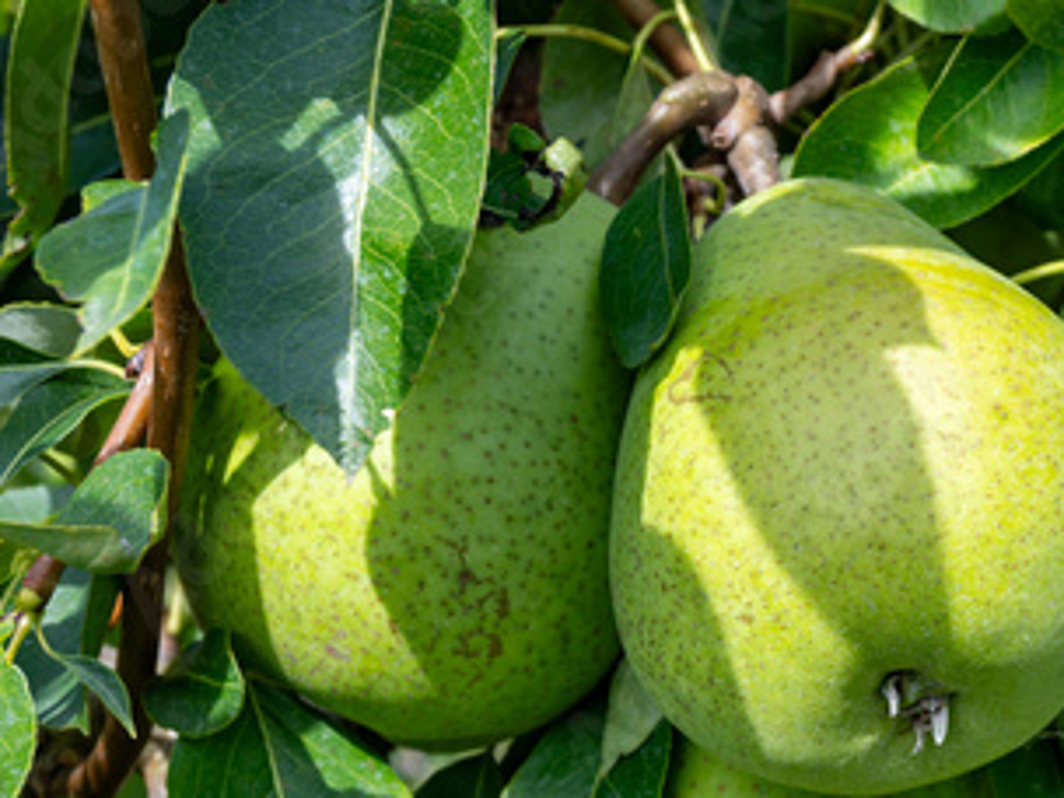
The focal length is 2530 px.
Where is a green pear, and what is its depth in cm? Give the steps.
Position in the image: (866, 502)
Edges: (824, 180), (901, 789)
Size in the image = √((901 - 824)² + (789 - 180)²) = 614 px
Physical size ≈ 9.0 cm
Depth = focal length × physical size / size in the image = 2530 × 9.0 / 614 = 37.1 cm
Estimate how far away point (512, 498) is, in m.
0.395
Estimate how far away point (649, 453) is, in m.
0.381
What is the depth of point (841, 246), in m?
0.389
